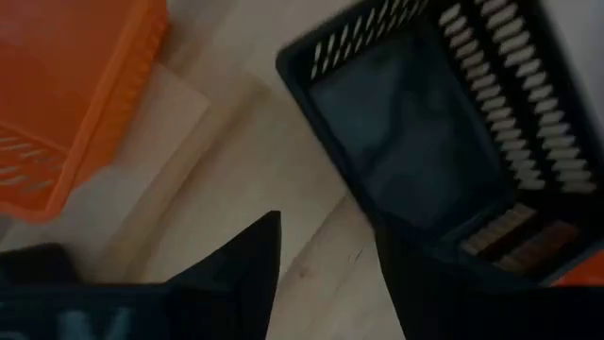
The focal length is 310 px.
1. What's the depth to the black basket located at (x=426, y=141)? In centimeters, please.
18.5 centimeters.
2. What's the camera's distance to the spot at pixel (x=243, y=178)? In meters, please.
0.173 meters.
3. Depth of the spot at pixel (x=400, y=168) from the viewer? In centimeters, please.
18.5 centimeters.
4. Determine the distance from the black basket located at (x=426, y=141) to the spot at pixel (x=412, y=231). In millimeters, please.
114 millimeters.
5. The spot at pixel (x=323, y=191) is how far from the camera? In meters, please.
0.180 meters.
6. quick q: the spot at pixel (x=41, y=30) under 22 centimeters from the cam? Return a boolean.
True
